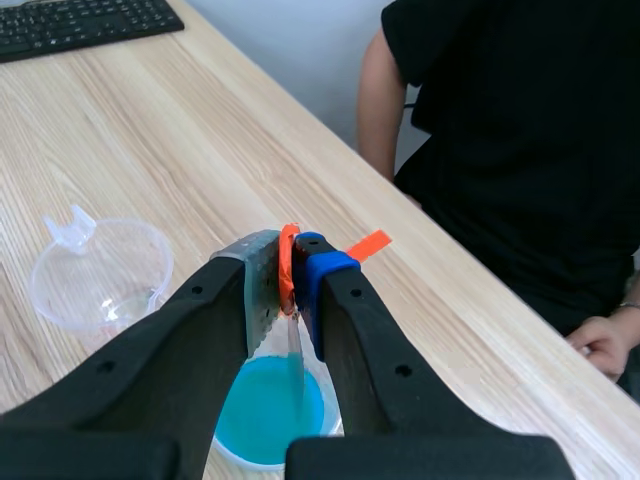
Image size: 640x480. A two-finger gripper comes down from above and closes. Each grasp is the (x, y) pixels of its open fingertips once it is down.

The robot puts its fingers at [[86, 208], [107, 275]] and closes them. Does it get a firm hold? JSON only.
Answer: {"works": true}

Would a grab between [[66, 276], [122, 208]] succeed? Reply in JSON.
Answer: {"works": false, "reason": "finger_hits_object"}

